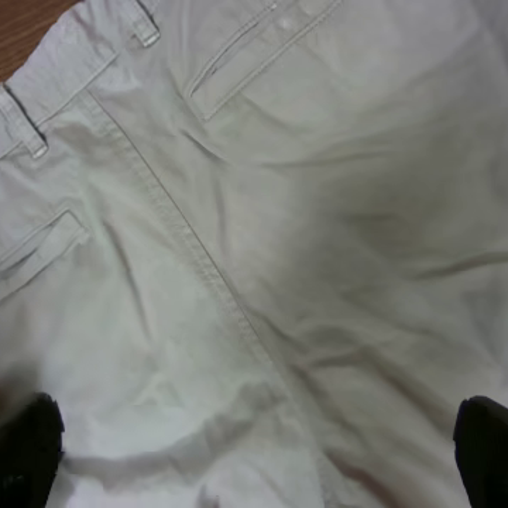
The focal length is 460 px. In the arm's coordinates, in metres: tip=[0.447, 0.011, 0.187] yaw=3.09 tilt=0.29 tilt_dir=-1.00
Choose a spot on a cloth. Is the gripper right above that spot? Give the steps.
Cloth: at (294, 219)
Where the gripper would land: (313, 251)
Error right in the picture ≈ -0.012 m
Error up in the picture ≈ 0.019 m
Picture right, in the arm's axes = (cos(yaw), sin(yaw)) = (cos(3.09), sin(3.09)) = (-0.999, 0.052)
Picture up, in the arm's axes = (-sin(yaw), cos(yaw)) = (-0.052, -0.999)
Move = error right * picture right + error up * picture up = -0.012 * (-0.999, 0.052) + 0.019 * (-0.052, -0.999) = (0.011, -0.020) m
Target = tip + move = (0.447, 0.011) + (0.011, -0.020) = (0.458, -0.009) m
Length of the move = sqrt(0.011^2 + (-0.020)^2) = 0.023 m
Lined up (within 0.02 m)? 0.023 >= 0.02, so no
